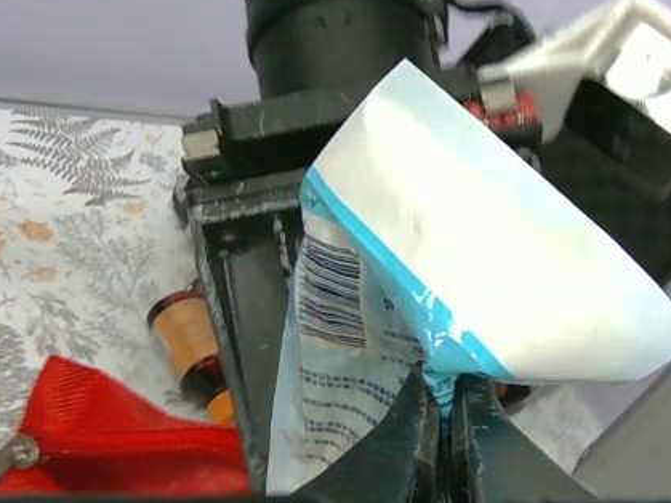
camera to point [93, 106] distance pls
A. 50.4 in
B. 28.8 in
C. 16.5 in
B
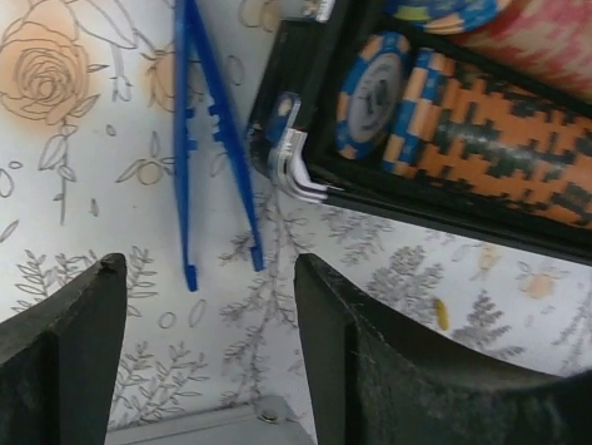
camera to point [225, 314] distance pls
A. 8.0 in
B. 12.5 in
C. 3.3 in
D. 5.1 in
A
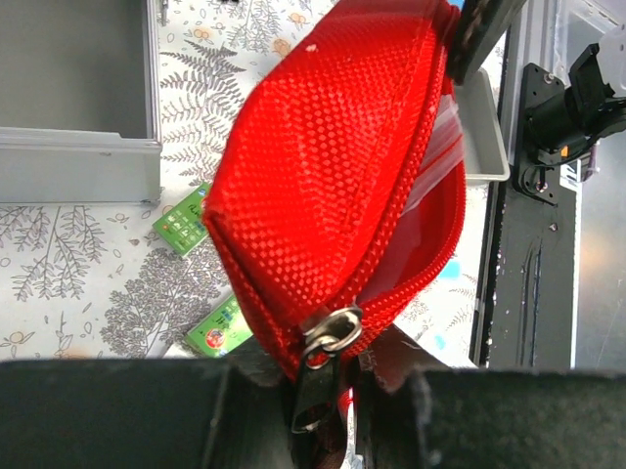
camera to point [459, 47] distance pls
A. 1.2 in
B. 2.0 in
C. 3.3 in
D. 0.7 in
C
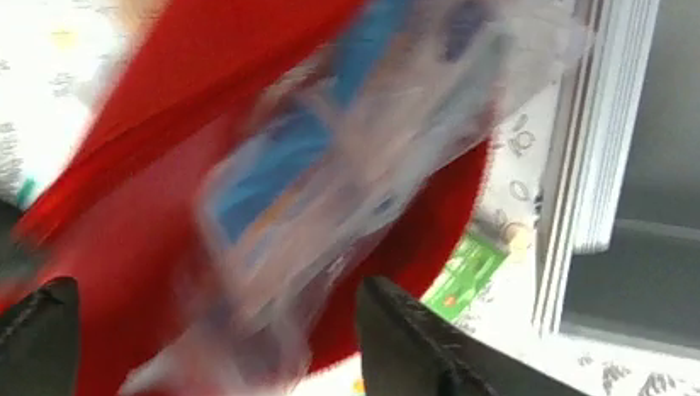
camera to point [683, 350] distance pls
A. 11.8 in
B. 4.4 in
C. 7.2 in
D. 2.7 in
C
